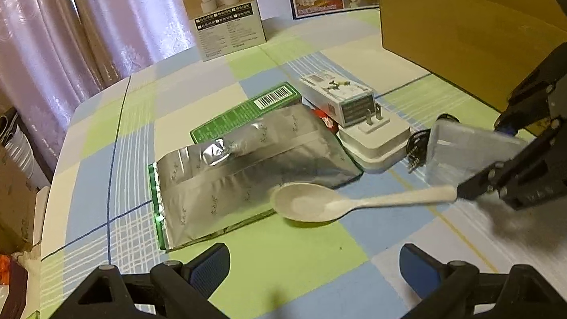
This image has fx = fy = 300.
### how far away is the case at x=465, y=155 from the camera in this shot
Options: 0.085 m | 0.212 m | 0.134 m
0.212 m

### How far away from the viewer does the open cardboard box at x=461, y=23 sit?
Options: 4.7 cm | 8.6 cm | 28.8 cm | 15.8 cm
28.8 cm

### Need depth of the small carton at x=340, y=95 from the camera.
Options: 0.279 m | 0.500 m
0.279 m

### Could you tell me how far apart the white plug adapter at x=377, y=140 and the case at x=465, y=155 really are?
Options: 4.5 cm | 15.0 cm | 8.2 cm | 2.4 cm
8.2 cm

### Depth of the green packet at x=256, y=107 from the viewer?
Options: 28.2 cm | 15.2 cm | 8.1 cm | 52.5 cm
28.2 cm

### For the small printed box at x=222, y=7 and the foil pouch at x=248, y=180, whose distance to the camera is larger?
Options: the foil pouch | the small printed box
the small printed box

